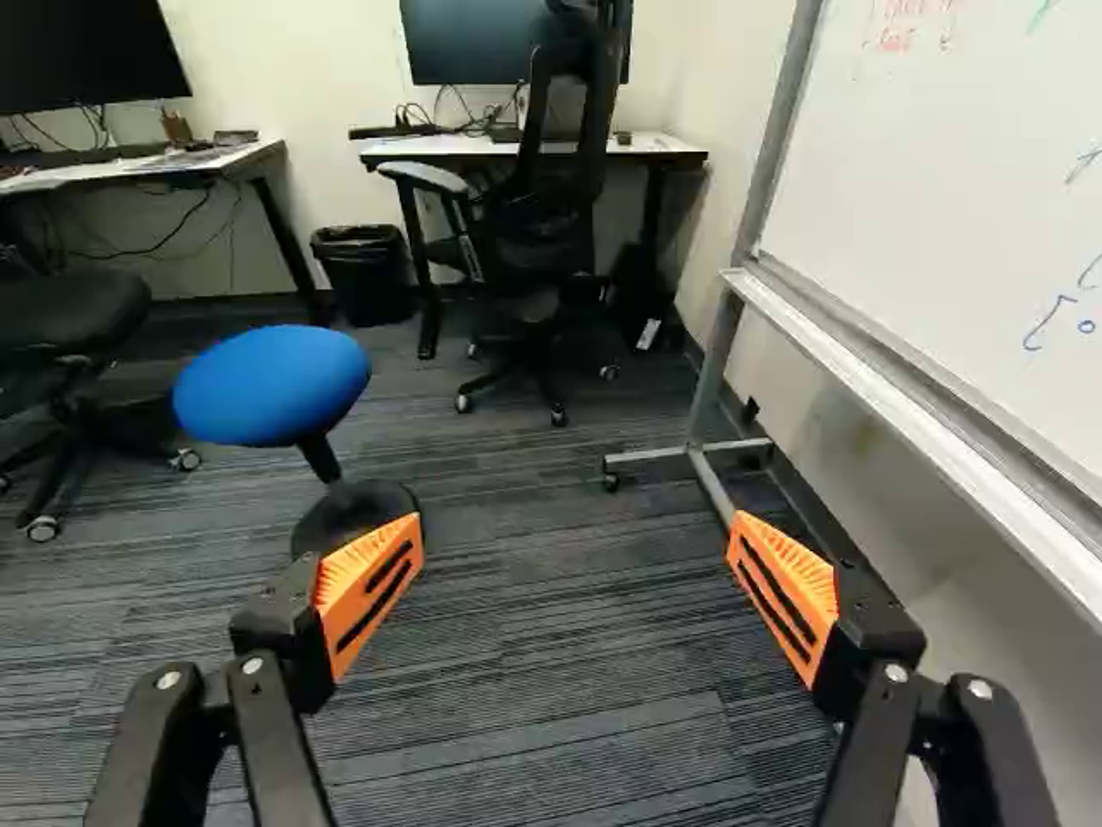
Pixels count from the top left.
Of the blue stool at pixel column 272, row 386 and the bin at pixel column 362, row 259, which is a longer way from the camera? The bin
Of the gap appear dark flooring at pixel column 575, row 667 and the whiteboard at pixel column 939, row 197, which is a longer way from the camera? The gap appear dark flooring
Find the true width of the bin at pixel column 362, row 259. About 34.3 centimetres
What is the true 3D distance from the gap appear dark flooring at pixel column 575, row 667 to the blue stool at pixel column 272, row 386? About 82.3 centimetres
